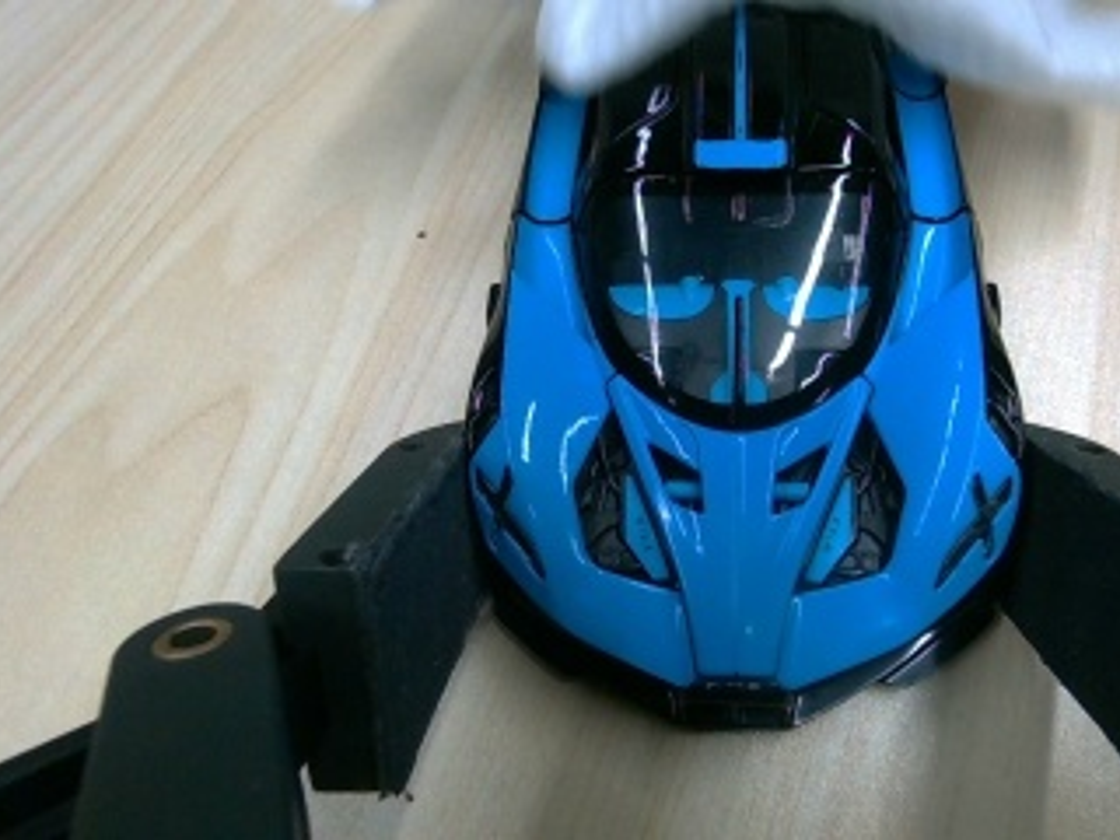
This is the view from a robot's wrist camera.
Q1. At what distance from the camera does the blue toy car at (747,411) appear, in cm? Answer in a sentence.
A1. In camera coordinates, the blue toy car at (747,411) has a depth of 8.3 cm.

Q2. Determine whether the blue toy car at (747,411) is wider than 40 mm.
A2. Yes

